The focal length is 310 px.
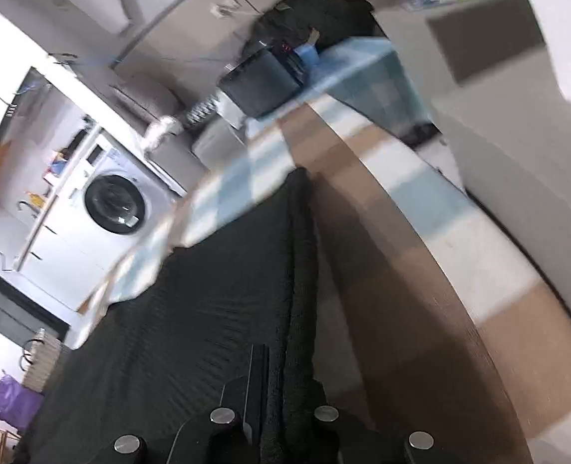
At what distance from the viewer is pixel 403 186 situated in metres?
0.23

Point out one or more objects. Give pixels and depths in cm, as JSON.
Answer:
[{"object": "black garment", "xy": [206, 294], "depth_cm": 26.2}]

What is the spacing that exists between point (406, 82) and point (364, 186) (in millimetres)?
775

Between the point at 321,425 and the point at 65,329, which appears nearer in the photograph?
the point at 321,425

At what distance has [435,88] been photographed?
0.56 meters

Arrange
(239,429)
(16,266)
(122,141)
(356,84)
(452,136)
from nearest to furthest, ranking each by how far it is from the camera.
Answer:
(239,429) → (452,136) → (356,84) → (122,141) → (16,266)

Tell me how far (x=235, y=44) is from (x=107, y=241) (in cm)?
185.7

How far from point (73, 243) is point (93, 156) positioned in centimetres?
93.7

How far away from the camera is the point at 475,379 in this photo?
109 mm

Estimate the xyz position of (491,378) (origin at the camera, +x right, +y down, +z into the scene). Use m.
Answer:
(0.096, 0.061, 0.104)

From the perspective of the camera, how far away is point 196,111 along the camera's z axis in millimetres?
1722

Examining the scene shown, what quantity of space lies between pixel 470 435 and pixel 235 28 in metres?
2.49

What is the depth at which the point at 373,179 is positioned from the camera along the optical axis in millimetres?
259

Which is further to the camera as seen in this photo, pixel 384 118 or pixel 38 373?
pixel 38 373

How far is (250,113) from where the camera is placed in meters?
1.03

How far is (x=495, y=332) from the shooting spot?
0.12 metres

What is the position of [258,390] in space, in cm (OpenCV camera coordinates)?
(-0.8, 4.9, 8.6)

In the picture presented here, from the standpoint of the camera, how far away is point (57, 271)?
2.36 m
